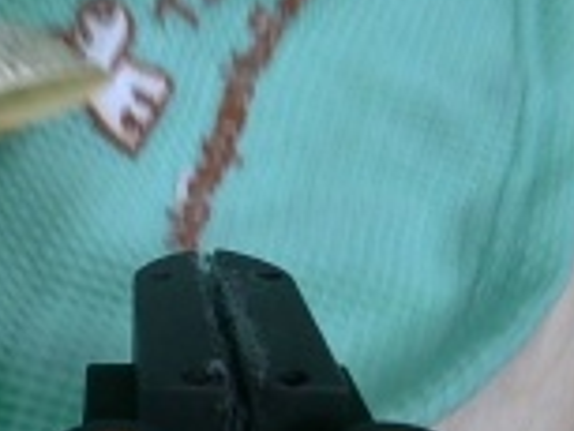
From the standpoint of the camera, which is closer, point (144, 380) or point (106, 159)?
point (144, 380)

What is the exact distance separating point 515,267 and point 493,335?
18 millimetres

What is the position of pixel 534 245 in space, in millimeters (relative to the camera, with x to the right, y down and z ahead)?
(44, 6, 160)

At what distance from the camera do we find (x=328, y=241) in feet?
0.389

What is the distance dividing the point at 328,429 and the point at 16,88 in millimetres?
53

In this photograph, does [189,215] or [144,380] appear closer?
[144,380]

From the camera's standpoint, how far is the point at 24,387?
0.091 metres

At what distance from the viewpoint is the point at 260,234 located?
11.4 centimetres

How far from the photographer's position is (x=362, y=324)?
4.51 inches

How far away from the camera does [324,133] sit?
132 millimetres

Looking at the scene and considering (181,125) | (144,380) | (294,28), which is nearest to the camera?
(144,380)

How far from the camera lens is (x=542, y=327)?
15.4 centimetres

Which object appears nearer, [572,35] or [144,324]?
[144,324]

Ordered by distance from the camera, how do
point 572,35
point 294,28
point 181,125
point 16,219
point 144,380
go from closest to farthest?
1. point 144,380
2. point 16,219
3. point 181,125
4. point 294,28
5. point 572,35

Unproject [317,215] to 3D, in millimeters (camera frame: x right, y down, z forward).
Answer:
(4, 0, 121)

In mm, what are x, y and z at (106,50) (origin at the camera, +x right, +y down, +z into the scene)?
(-25, -23, 111)

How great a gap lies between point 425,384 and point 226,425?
4.6 centimetres

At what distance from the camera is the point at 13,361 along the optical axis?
0.300 ft

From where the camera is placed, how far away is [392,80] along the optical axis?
0.146 metres

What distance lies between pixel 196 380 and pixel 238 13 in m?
0.072

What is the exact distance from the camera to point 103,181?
102 mm

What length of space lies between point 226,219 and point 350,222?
0.020m
